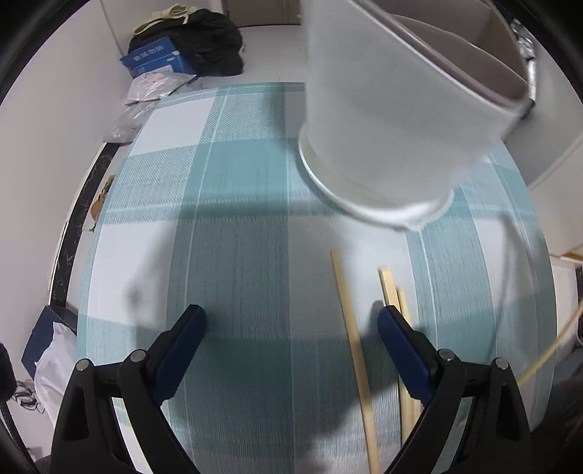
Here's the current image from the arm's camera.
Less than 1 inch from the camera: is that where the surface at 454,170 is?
no
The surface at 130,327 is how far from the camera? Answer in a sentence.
Looking through the camera, the surface at 130,327 is about 4.4 inches away.
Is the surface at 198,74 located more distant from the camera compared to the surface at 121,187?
yes
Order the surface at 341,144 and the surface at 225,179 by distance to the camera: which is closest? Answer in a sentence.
Weighing the surface at 341,144 against the surface at 225,179 for camera distance, the nearer is the surface at 341,144.
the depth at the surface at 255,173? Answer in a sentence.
The distance from the camera to the surface at 255,173 is 5.9 inches.
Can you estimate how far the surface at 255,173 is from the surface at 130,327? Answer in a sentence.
A straight line from the surface at 130,327 to the surface at 255,173 would be 5.3 inches long.
